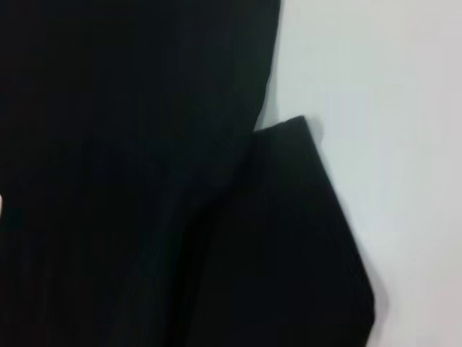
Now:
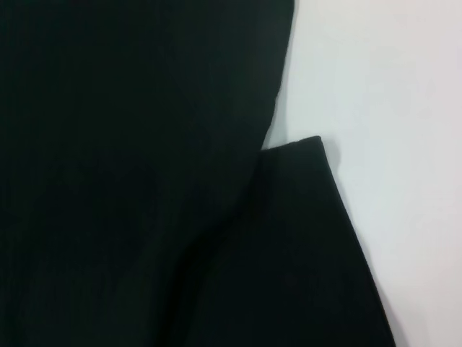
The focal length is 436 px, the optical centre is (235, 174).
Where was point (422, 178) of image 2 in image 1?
[395, 146]
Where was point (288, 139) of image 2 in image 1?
[278, 120]
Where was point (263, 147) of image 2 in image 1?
[256, 129]
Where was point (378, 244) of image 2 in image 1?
[356, 205]
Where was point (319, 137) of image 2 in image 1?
[303, 117]
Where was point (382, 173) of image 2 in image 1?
[360, 144]
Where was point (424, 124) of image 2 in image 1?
[396, 98]
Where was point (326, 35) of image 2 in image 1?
[310, 23]
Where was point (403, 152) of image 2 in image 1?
[378, 124]
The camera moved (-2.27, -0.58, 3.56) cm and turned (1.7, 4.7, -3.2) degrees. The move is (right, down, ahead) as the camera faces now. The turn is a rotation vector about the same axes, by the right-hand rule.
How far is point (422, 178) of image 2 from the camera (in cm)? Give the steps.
Match in image 1: (395, 146)
Lens distortion: small
With the camera's turn undone = (395, 146) rotated by (-1.7, -4.7, 3.2) degrees = (356, 167)
Shift in x = 356 - 422 = -66 px
Pixels from centre = 356 - 235 = 121 px
Depth = (focal length * move right - pixels from centre * move ahead) / shift = (436 * (-2.27) - 121 * 3.56) / (-66) = (-989.72 - 430.76) / (-66) = -1420.48 / (-66) = 21.5 cm
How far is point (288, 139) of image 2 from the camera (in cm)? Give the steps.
Match in image 1: (278, 120)
Lens distortion: small
With the camera's turn undone = (278, 120) rotated by (-1.7, -4.7, 3.2) degrees = (245, 135)
Shift in x = 245 - 288 = -43 px
Pixels from centre = 245 - 235 = 10 px
Depth = (focal length * move right - pixels from centre * move ahead) / shift = (436 * (-2.27) - 10 * 3.56) / (-43) = (-989.72 - 35.6) / (-43) = -1025.32 / (-43) = 23.8 cm
